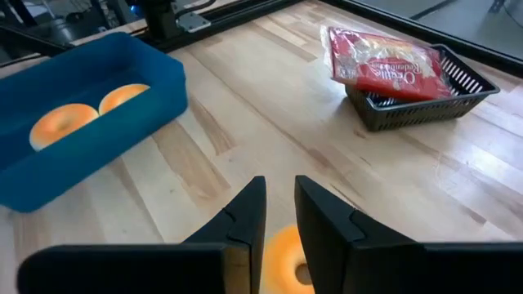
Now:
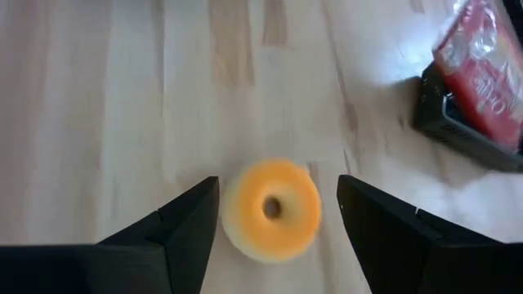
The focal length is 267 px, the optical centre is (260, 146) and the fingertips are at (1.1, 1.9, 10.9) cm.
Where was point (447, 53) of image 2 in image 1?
[342, 73]
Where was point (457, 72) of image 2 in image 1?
[359, 78]
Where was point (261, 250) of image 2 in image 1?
out of view
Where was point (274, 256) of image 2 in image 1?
out of view
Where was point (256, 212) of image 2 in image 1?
[296, 284]
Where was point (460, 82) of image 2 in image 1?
[367, 82]
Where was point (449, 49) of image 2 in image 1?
[341, 69]
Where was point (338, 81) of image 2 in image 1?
[290, 140]
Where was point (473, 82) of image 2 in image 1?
[376, 76]
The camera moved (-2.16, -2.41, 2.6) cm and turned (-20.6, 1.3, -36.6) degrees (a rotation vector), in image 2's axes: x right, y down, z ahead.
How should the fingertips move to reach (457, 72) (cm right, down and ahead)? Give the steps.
Match in image 1: (359, 78)
Lens distortion: small
With the camera's turn undone = (359, 78) rotated by (20.6, -1.3, 36.6) degrees = (418, 55)
Parallax in x = 418 - 457 = -39 px
Pixels from centre = 418 - 260 = 158 px
Depth = (focal length * move right - pixels from centre * move ahead) / parallax = (267 * (-2.16) - 158 * 2.6) / (-39) = (-576.72 - 410.8) / (-39) = -987.52 / (-39) = 25.3 cm
Right of the camera: about 18.9 cm
Down from the camera: about -7.1 cm
Offset = (right, down, depth) - fingertips = (18.9, -7.1, 25.3) - (1.1, 1.9, 10.9) = (17.8, -9.0, 14.4) cm
Would closing now pinch that exact spot? no
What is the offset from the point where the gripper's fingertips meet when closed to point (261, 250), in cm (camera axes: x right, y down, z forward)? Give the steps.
Match in image 1: out of view, so can't triangulate
Estimated depth: about 19.7 cm
Right of the camera = (x - centre x) * depth / focal length = (261 - 260) * 19.7 / 267 = 0.1 cm
Down from the camera = (y - centre y) * depth / focal length = (250 - 146) * 19.7 / 267 = 7.7 cm
Offset = (right, down, depth) - fingertips = (0.1, 7.7, 19.7) - (1.1, 1.9, 10.9) = (-1.0, 5.8, 8.8) cm
Would closing now pinch that exact spot? no
